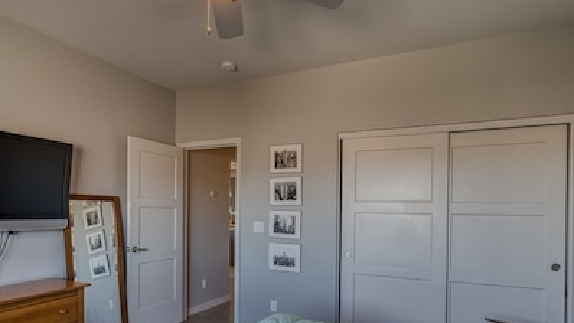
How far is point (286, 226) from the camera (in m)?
3.662
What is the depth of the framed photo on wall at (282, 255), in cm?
366.8
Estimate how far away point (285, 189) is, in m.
3.654
